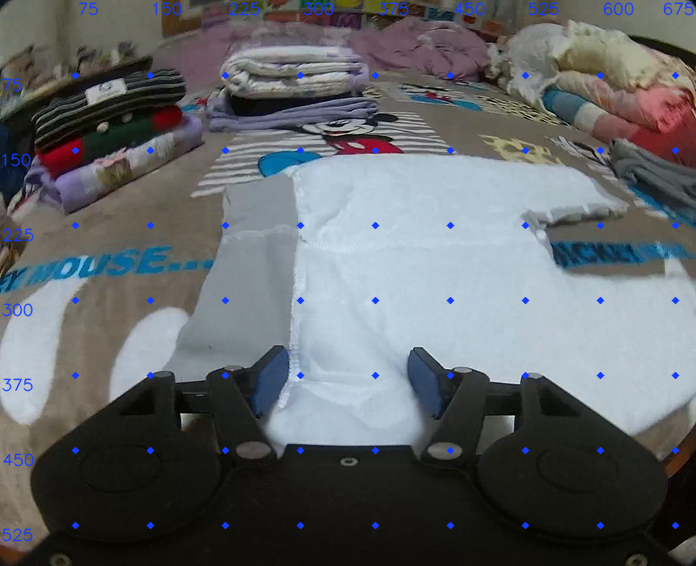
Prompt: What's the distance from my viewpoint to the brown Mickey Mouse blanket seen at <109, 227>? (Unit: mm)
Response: Roughly 227 mm.

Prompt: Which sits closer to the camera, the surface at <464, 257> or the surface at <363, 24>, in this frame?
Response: The surface at <464, 257>.

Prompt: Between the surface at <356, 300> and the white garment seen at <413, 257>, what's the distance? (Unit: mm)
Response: Roughly 52 mm.

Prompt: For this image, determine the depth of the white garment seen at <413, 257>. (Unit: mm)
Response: Roughly 190 mm.

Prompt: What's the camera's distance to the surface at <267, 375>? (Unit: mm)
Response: Roughly 107 mm.

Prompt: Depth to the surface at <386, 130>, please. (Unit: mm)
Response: Roughly 425 mm.

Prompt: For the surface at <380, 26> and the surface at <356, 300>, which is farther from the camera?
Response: The surface at <380, 26>.

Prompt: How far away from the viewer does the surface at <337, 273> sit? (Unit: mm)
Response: Roughly 173 mm.

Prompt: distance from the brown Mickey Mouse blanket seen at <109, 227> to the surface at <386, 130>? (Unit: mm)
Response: Roughly 371 mm.

